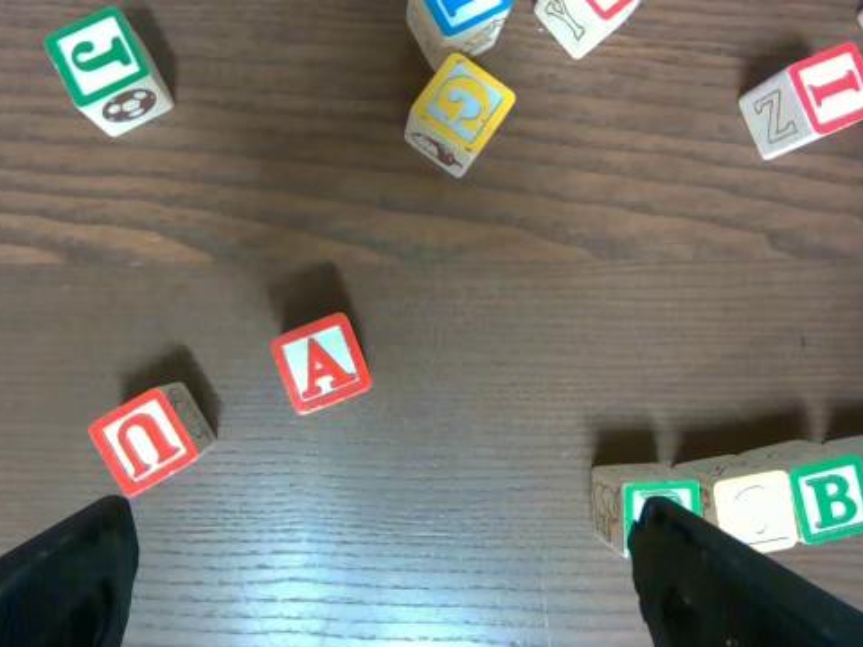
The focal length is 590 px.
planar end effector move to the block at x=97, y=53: left: 10.4 cm / up: 6.8 cm
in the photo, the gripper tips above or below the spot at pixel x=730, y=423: below
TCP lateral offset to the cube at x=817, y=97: right: 17.0 cm
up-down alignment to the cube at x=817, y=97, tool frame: up: 5.3 cm
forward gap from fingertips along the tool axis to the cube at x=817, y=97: 17.0 cm
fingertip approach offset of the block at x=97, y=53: 16.6 cm
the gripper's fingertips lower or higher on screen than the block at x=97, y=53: lower
